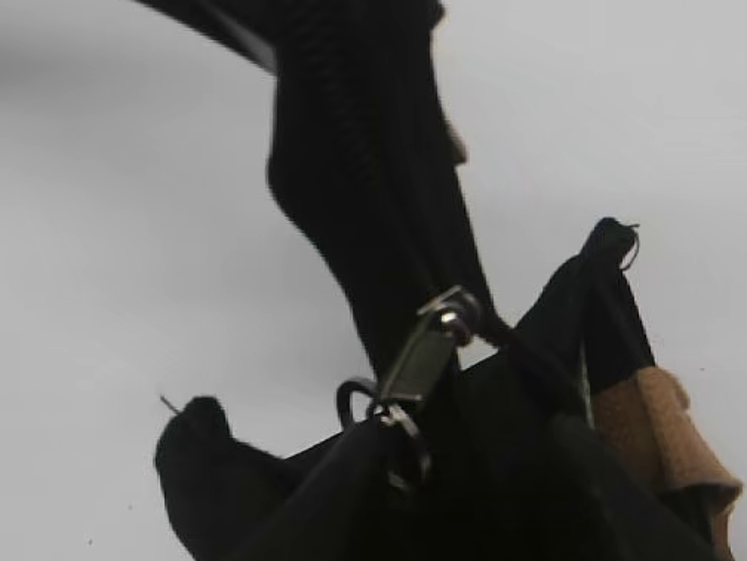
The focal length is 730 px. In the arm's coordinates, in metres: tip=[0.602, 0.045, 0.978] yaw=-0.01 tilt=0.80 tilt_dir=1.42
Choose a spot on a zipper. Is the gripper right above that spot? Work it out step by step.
Zipper: at (423, 358)
Where the gripper would land: (466, 486)
Offset right in the picture ~ -0.009 m
Offset up in the picture ~ 0.017 m
Picture right, in the arm's axes = (cos(yaw), sin(yaw)) = (cos(-0.01), sin(-0.01)) = (1.000, -0.010)
Picture up, in the arm's axes = (-sin(yaw), cos(yaw)) = (0.010, 1.000)
Move = offset right * picture right + offset up * picture up = -0.009 * (1.000, -0.010) + 0.017 * (0.010, 1.000) = (-0.009, 0.017) m
Target = tip + move = (0.602, 0.045) + (-0.009, 0.017) = (0.593, 0.062) m
Distance to move = sqrt((-0.009)**2 + 0.017**2) = 0.019 m
Lined up (within 0.02 m)? 0.019 < 0.02, so yes
